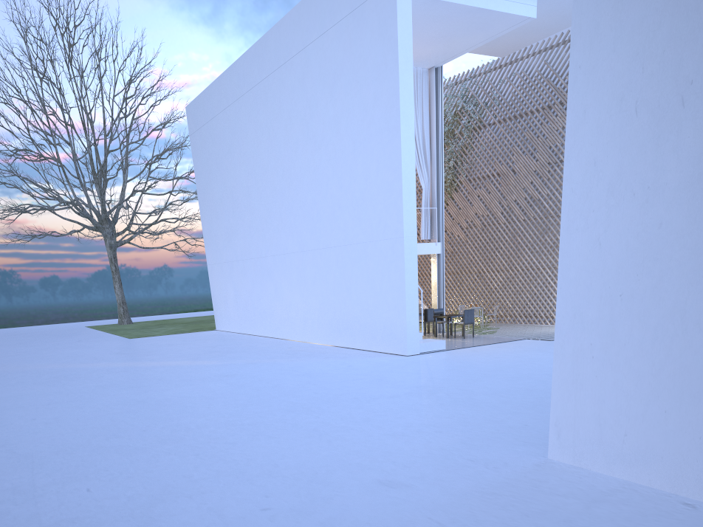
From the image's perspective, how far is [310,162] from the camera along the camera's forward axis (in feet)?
32.3

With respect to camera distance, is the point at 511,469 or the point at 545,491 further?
the point at 511,469

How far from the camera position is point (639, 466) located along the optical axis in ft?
8.95

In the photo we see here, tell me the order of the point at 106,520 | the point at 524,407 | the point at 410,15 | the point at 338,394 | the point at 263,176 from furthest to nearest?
the point at 263,176, the point at 410,15, the point at 338,394, the point at 524,407, the point at 106,520

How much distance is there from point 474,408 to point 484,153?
8114 mm

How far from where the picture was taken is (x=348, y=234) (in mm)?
9009

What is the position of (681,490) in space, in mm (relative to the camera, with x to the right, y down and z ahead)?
(1477, 945, 2535)

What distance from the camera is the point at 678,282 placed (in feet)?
8.76

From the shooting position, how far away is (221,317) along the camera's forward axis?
14.0 metres

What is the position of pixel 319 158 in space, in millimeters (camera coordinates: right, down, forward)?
(-441, -1332, 9609)

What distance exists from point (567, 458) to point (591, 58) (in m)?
1.79

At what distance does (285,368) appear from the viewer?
7432 mm

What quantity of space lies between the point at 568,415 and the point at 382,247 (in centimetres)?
531

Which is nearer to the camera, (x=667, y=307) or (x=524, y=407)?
(x=667, y=307)

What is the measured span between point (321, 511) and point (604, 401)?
1.48 meters

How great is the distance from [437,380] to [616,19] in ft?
11.6

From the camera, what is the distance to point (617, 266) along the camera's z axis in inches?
115

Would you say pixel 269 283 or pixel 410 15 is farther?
pixel 269 283

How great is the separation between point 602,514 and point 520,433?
1.40m

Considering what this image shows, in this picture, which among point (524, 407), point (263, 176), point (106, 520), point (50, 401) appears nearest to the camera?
point (106, 520)

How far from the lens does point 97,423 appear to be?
16.1 ft

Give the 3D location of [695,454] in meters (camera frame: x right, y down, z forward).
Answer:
(1.48, 0.77, 2.51)

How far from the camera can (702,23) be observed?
271cm
